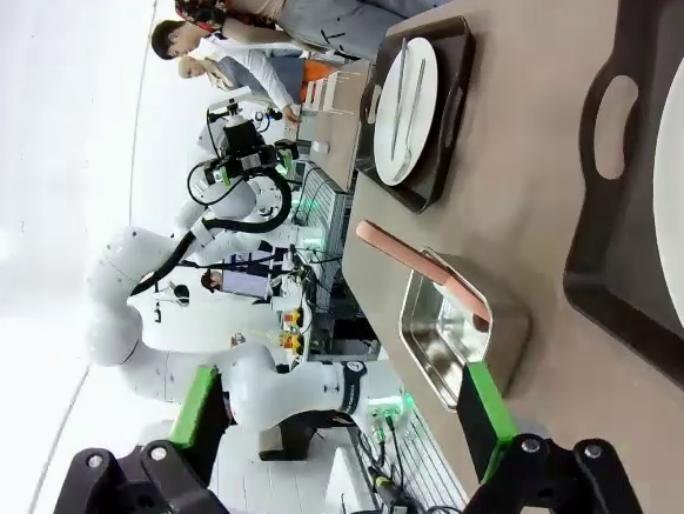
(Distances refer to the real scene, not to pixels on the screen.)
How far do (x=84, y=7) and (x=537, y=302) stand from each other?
525.0 cm

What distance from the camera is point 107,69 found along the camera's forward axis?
12.836ft

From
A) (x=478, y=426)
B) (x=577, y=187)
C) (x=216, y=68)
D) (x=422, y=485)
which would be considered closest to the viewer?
(x=478, y=426)

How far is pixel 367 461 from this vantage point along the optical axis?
3.554 ft

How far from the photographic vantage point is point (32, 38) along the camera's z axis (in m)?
3.48

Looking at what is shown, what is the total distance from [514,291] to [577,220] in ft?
0.35

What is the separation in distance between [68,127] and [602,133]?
5161 mm

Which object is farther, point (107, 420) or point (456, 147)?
point (107, 420)

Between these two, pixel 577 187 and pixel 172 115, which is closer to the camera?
pixel 577 187

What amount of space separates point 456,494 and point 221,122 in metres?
0.80

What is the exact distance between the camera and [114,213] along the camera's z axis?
4508 mm

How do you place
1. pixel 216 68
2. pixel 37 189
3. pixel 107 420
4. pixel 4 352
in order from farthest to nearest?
pixel 37 189
pixel 4 352
pixel 107 420
pixel 216 68

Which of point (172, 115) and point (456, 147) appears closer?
point (456, 147)

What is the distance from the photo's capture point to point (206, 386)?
12.4cm

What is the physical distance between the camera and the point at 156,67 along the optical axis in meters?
4.05

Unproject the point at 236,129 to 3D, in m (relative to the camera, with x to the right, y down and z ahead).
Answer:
(-0.185, -0.223, 0.712)

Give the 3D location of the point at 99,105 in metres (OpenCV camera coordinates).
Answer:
(-2.713, -1.693, 4.023)

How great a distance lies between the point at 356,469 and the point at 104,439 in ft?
8.88

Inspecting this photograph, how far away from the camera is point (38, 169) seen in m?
4.04

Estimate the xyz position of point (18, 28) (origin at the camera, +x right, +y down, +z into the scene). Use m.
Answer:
(-3.757, -2.641, 3.365)

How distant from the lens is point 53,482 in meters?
2.27

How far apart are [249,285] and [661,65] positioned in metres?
2.90

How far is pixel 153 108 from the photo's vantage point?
13.803 feet
